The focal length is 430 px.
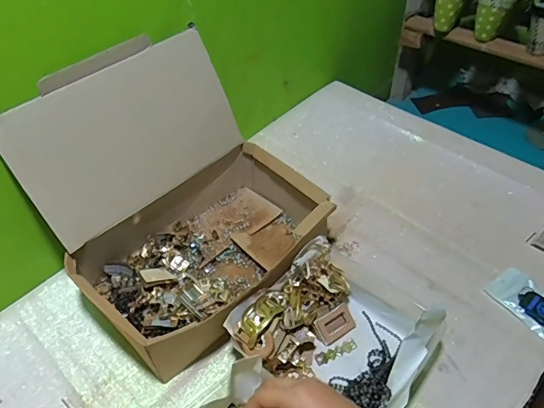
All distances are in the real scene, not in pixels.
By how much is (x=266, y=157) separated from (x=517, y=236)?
408mm

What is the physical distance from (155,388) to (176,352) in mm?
88

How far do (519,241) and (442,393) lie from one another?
28.9cm

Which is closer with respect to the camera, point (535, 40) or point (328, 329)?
point (328, 329)

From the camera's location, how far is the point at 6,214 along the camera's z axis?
552mm

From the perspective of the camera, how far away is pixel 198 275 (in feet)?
2.136

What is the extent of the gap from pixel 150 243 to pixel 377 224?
1.204ft

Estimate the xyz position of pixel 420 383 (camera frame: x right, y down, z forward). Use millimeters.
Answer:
(185, 224, 550)

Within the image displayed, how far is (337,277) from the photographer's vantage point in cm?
58.5

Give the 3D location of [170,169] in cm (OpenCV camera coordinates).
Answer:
(-15.4, -5.2, 65.0)

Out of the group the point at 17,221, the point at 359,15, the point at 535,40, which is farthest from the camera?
the point at 359,15

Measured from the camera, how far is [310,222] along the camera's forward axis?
0.586m

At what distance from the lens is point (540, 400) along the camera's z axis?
1146mm

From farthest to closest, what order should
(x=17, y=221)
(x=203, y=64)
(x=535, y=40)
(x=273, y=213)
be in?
1. (x=535, y=40)
2. (x=273, y=213)
3. (x=203, y=64)
4. (x=17, y=221)

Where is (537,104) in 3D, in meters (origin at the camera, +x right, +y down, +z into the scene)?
(0.653, -0.245, 1.095)

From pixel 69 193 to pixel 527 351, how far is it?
2.054 ft

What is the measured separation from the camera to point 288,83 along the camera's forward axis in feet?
2.867

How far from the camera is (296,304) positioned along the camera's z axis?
0.557m

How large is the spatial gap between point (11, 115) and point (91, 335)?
0.314 metres

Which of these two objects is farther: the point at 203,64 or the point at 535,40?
the point at 535,40

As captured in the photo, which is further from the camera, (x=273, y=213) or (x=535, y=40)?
(x=535, y=40)

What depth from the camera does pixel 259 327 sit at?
1.726 feet

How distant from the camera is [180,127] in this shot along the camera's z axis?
25.44 inches
